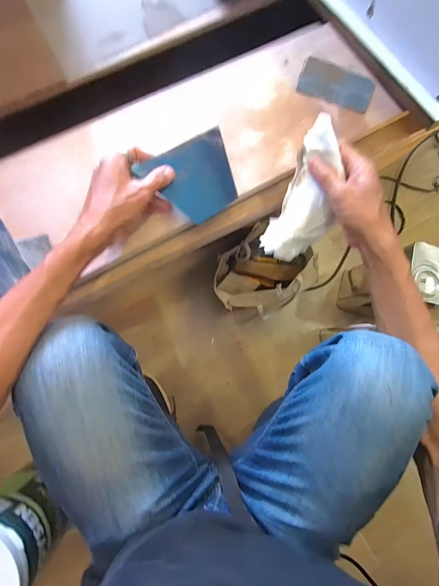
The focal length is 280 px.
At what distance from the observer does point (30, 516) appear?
0.458 meters

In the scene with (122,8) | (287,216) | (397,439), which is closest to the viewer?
(397,439)

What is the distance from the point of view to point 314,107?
43.7 centimetres

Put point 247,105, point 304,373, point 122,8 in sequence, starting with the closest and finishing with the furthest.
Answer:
point 304,373
point 247,105
point 122,8

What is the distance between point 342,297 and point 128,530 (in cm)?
63.2

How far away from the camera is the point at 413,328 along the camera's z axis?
31.1 centimetres

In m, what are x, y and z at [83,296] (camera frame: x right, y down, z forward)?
(-0.184, 0.004, 0.376)

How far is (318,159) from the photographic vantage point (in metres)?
0.343

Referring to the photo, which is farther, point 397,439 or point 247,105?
point 247,105

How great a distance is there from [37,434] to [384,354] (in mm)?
350

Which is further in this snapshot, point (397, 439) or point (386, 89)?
point (386, 89)

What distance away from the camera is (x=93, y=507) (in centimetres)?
30.3

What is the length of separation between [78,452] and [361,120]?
0.586 m

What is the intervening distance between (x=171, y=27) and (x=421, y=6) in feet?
1.348

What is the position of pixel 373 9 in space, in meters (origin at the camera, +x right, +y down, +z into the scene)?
(0.236, -0.434, 0.426)

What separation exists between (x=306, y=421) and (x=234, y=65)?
20.99 inches

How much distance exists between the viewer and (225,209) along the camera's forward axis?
1.322ft

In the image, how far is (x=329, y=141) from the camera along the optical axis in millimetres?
331

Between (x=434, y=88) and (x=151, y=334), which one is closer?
(x=434, y=88)

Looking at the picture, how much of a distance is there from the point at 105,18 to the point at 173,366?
2.317 feet

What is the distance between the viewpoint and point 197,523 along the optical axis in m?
0.341

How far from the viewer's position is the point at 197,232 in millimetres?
408

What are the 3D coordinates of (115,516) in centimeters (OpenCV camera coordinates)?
(-11.7, 24.9, 31.0)
